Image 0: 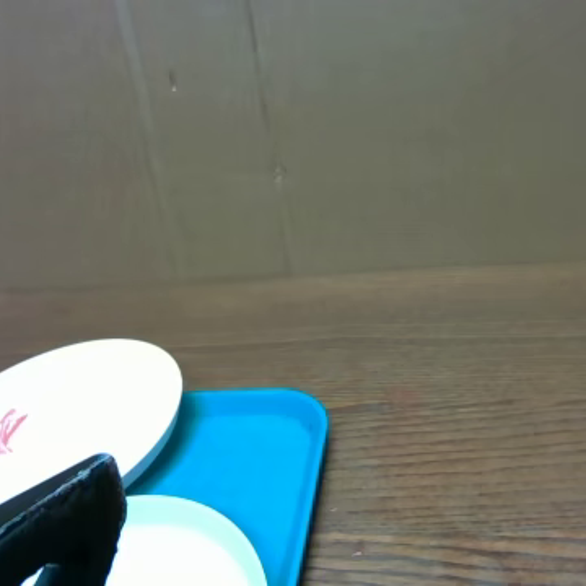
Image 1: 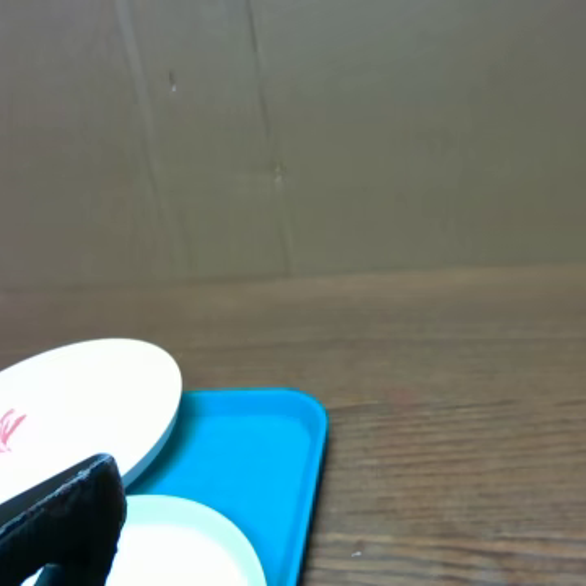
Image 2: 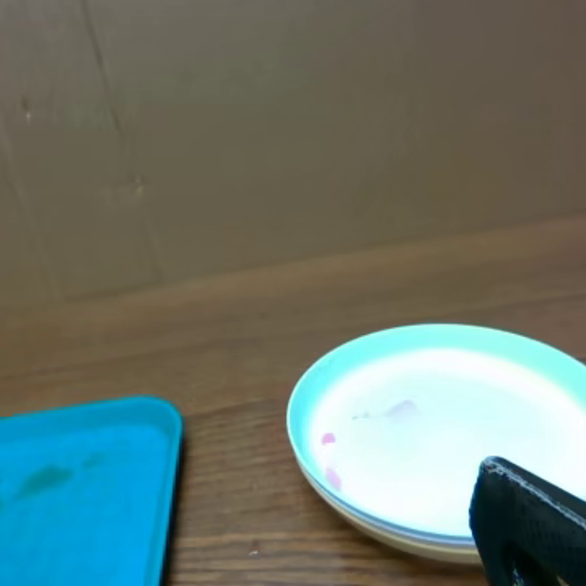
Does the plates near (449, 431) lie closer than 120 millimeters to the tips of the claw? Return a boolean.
False
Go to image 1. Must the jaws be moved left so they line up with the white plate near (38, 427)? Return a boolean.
True
